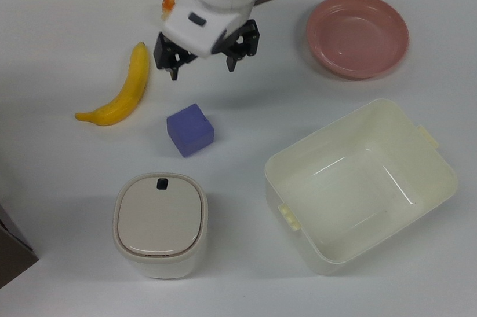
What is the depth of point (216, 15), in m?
0.600
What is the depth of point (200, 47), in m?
0.598
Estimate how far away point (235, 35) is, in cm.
67.9
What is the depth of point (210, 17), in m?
0.599
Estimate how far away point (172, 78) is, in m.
0.784
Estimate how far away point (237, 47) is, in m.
0.777
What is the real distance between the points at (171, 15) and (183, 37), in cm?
3.0
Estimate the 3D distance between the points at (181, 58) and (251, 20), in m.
0.113
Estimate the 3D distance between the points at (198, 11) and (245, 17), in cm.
6.1
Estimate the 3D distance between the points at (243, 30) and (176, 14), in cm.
15.2
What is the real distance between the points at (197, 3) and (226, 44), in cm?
9.7
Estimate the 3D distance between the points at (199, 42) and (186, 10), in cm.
4.1
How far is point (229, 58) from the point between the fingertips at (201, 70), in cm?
4.7
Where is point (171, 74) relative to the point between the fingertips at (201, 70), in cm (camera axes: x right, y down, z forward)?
-4.3, 1.1, -2.6
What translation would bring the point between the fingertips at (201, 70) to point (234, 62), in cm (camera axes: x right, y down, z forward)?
5.2, -0.9, -1.4
